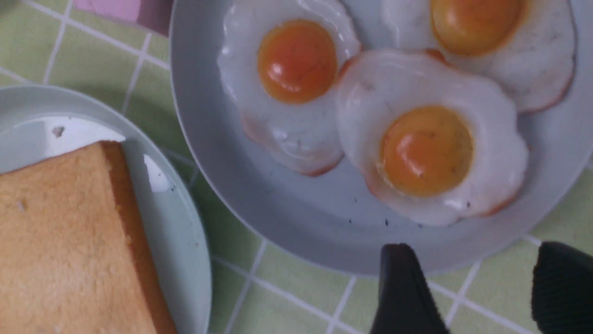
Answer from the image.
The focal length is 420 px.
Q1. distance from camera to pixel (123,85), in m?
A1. 0.222 m.

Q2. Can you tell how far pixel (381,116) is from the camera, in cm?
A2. 18.8 cm.

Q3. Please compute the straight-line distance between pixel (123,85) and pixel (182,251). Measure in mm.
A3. 93 mm.

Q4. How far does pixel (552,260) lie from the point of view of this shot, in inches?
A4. 3.8 in.

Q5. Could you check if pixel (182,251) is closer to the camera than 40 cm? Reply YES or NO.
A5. YES.

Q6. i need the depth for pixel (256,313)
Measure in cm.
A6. 22.0 cm.

